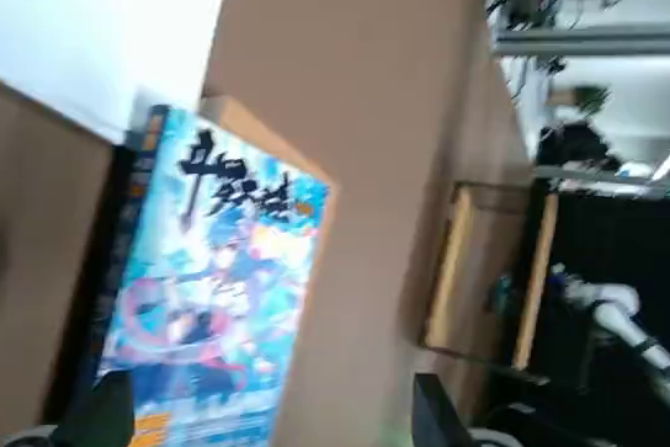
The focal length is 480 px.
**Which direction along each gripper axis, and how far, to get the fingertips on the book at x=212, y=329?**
left: 4.3 cm; down: 2.2 cm; forward: 10.9 cm

